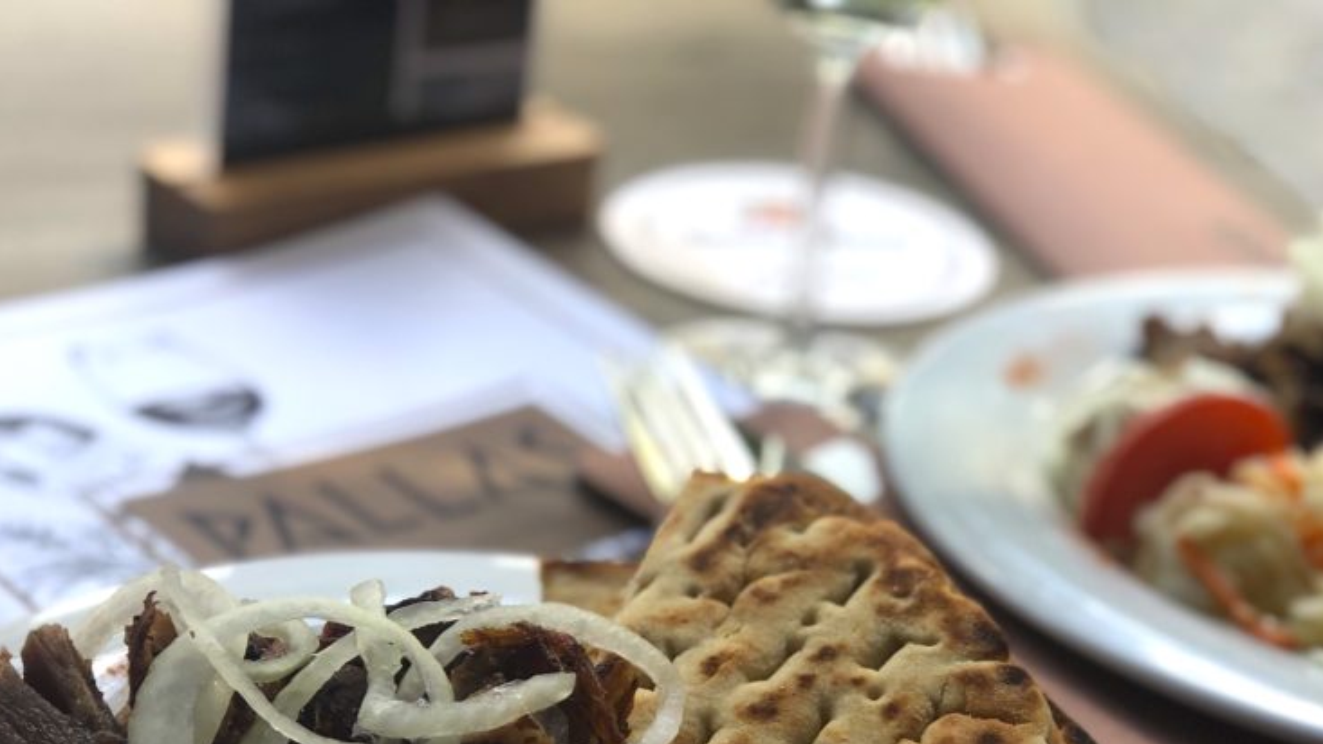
Q1. In this picture, how far from the camera is the wooden block stand at pixel (x=367, y=179)? Use a full sentence.
A1. The depth at the wooden block stand at pixel (x=367, y=179) is 0.968 meters.

Q2. Give me the direct distance from the sliced onion ring at pixel (x=437, y=681) to the paper menu at pixel (x=197, y=392). Use a full sentence.
A2. distance from the sliced onion ring at pixel (x=437, y=681) to the paper menu at pixel (x=197, y=392) is roughly 0.299 meters

Q3. Looking from the camera, how much further away is the paper menu at pixel (x=197, y=392) than the sliced onion ring at pixel (x=437, y=681)? Use a full sentence.
A3. Relative to the camera, the paper menu at pixel (x=197, y=392) is deeper than the sliced onion ring at pixel (x=437, y=681) by 0.278 meters.

Q4. Camera distance of the grilled pita bread at pixel (x=852, y=703)? Use a full sentence.
A4. Along the camera's viewing axis, the grilled pita bread at pixel (x=852, y=703) is 0.617 meters out.

